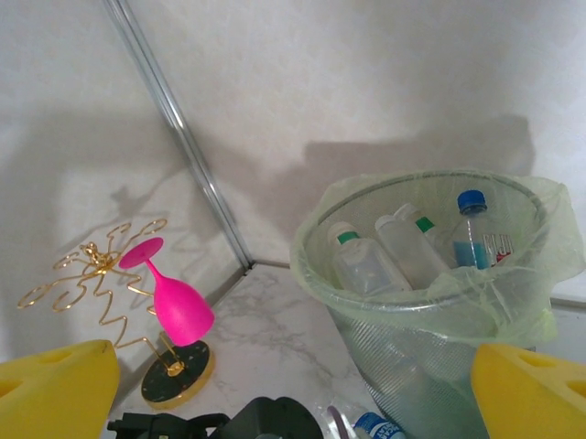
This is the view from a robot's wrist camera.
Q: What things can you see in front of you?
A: A mesh bin with plastic bottles, a gold rack, a pink goblet
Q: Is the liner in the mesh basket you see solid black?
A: No, it's a pale, see-through green
Q: Depth estimate for the bin seen at x=412, y=366, please.
A: 367 mm
Q: Could you work out the distance between the surface at x=410, y=148 and the bin seen at x=412, y=366?
A: 344 mm
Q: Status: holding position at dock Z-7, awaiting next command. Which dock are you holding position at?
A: Dock Z-7
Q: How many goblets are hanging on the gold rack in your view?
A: One
